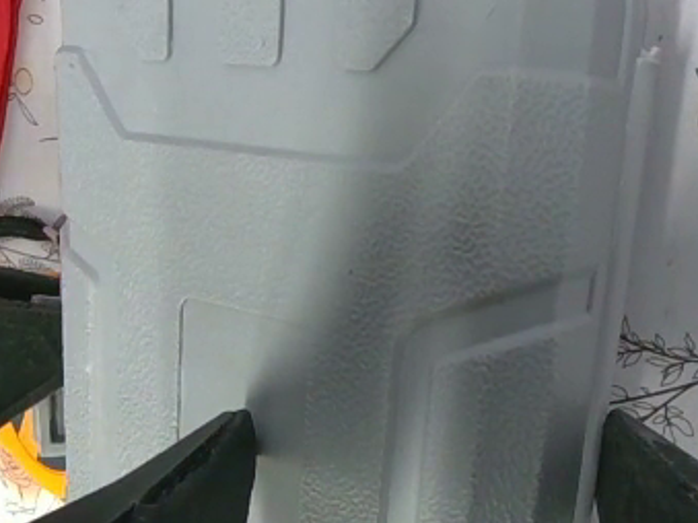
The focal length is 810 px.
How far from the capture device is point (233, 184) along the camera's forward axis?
0.147 meters

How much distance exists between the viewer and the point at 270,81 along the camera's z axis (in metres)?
0.140

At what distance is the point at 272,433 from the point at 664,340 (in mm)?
76

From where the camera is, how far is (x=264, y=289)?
14.5 centimetres

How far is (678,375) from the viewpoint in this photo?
14.9 centimetres

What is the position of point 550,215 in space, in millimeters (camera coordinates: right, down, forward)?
(29, -7, 115)

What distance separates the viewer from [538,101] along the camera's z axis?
0.114 m

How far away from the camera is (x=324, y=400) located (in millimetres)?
139

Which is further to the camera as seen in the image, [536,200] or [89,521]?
[536,200]

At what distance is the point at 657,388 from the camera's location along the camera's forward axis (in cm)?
15.2

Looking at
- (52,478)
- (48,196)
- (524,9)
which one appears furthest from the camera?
(48,196)

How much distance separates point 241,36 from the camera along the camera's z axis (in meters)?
0.142

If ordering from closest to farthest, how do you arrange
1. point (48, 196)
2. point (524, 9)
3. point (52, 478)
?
1. point (524, 9)
2. point (52, 478)
3. point (48, 196)

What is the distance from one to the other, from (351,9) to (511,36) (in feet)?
0.089

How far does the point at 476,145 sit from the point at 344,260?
0.030 meters

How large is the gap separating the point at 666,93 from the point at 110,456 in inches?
5.26

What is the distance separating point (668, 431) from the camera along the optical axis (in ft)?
0.495

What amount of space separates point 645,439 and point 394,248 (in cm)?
4.9

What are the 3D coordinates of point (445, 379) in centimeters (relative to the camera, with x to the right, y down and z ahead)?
(1.5, 1.9, 12.5)

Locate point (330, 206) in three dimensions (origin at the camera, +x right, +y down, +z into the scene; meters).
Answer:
(-0.003, -0.009, 0.135)

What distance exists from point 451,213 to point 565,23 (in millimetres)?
31

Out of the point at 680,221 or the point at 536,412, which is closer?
the point at 536,412
